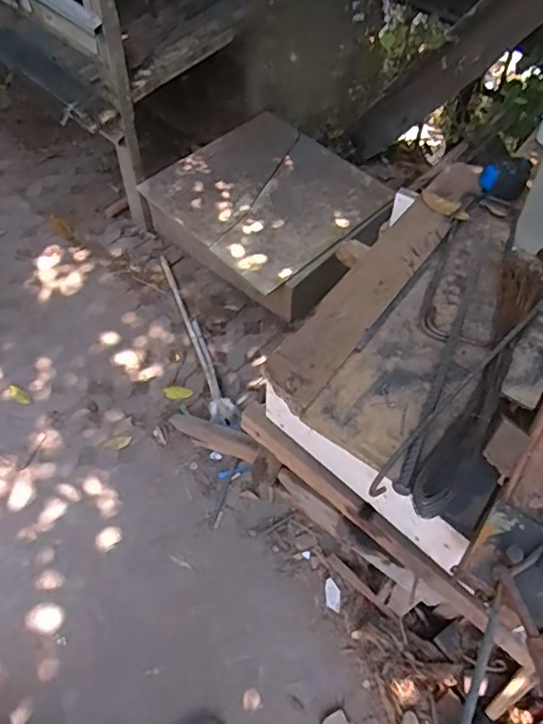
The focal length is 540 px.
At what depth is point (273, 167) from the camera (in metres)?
1.754

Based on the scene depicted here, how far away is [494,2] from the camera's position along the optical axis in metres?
1.358

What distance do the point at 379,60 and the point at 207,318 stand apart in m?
0.935

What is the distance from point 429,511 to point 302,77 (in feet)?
5.069

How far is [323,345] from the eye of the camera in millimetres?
746

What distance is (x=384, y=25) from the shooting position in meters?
1.522

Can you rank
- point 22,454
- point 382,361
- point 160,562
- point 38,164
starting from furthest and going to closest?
point 38,164
point 22,454
point 160,562
point 382,361

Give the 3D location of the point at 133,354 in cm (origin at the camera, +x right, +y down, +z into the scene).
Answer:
(-41.0, -2.3, 161.4)

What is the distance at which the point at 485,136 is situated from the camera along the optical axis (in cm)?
164.9

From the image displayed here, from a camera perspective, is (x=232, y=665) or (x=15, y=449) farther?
(x=15, y=449)

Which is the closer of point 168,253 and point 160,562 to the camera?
point 160,562

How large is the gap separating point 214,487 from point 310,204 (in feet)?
2.938

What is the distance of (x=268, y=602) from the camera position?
1.276m

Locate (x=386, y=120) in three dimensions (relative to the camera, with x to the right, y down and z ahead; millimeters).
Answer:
(372, -780, 1730)

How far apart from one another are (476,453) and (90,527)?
1.060m

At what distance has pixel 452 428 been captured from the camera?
681mm

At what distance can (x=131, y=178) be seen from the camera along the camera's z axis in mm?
1657

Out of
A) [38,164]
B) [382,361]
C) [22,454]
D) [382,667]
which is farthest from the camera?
[38,164]

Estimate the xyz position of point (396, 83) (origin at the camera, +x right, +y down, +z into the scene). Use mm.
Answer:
(384, -861, 1653)

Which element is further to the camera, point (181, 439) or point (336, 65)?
point (336, 65)

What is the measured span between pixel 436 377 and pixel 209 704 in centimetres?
90.3

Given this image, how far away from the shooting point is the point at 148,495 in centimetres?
141.5

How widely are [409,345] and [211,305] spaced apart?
1041 millimetres
